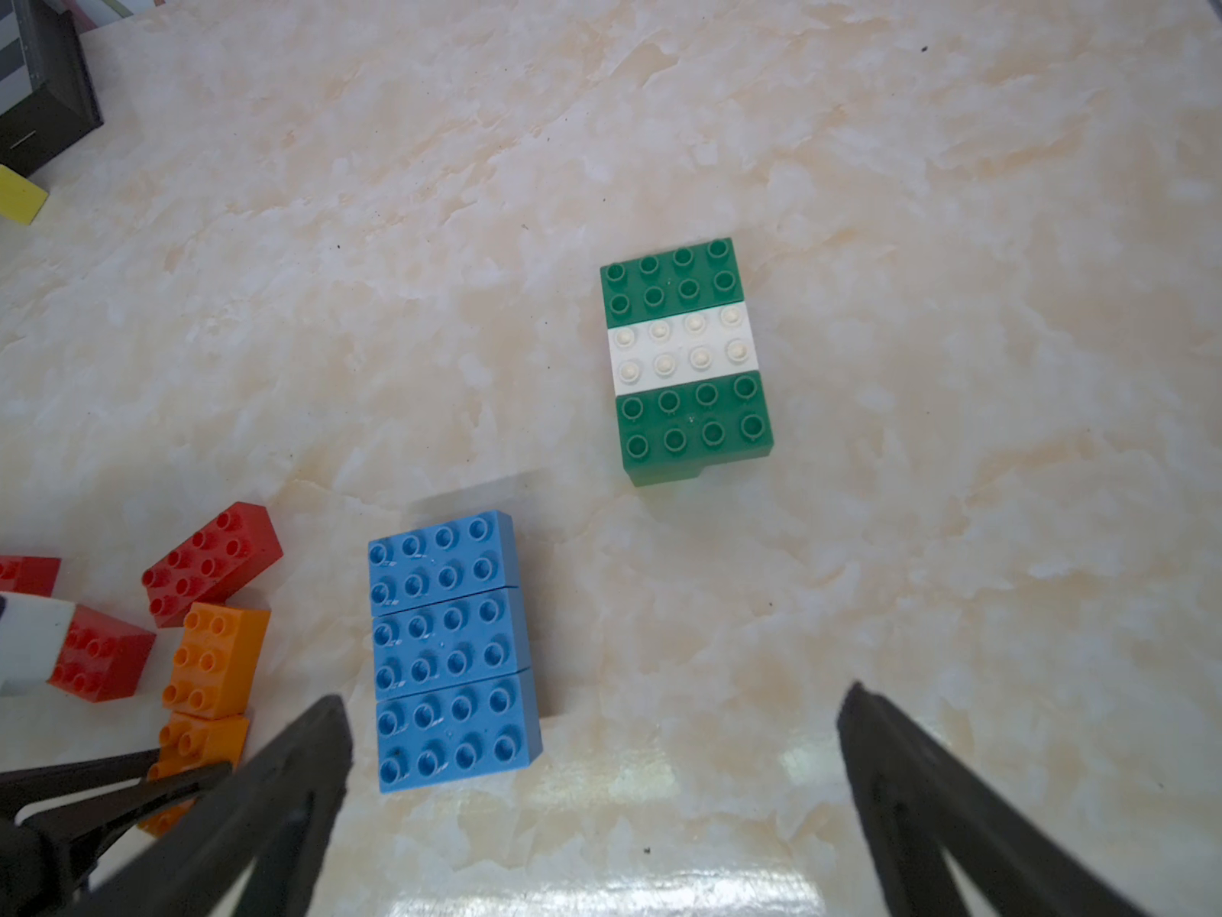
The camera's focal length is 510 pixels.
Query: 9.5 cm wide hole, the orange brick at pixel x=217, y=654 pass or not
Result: yes
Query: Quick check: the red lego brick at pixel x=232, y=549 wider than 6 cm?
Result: no
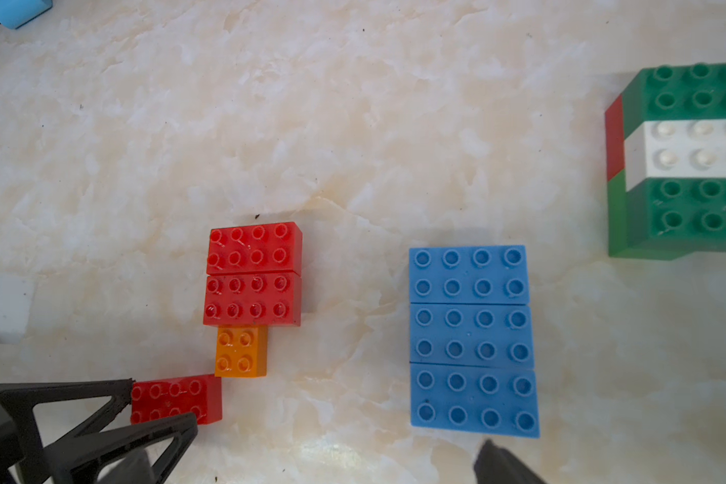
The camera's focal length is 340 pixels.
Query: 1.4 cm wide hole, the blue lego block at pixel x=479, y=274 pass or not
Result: no
